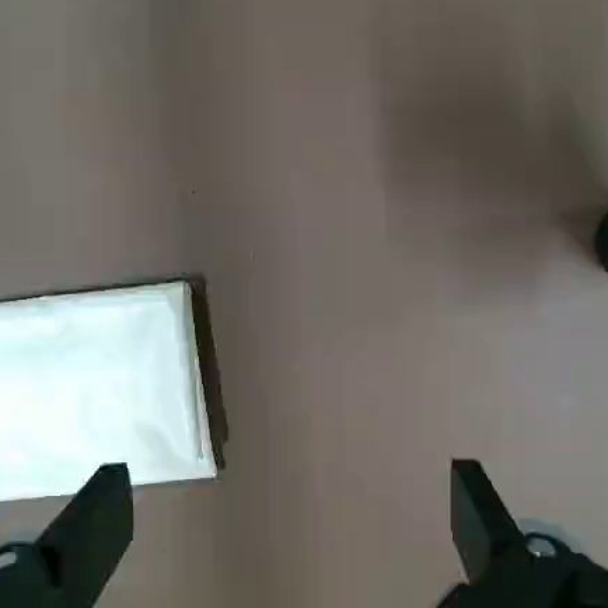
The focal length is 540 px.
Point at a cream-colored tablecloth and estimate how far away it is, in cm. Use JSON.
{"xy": [37, 391], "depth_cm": 64.4}
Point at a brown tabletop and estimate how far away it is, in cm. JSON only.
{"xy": [408, 216], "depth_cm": 62.5}
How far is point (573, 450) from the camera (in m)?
0.656
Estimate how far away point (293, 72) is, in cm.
60.6
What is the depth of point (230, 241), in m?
0.627
